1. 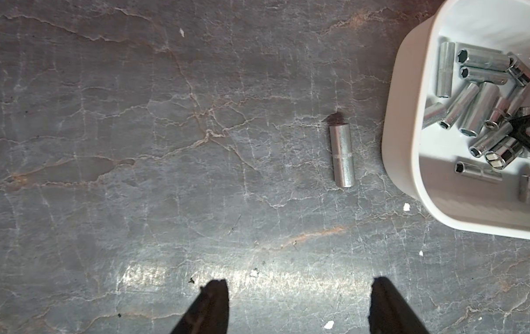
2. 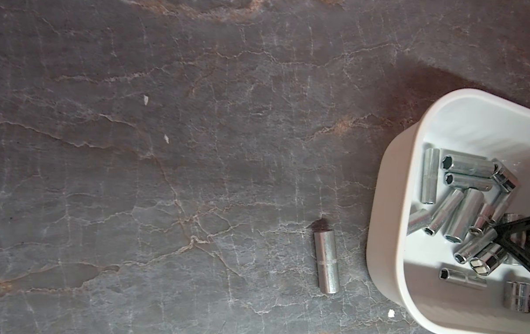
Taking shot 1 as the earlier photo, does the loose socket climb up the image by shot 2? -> No
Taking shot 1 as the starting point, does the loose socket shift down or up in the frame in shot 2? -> Down
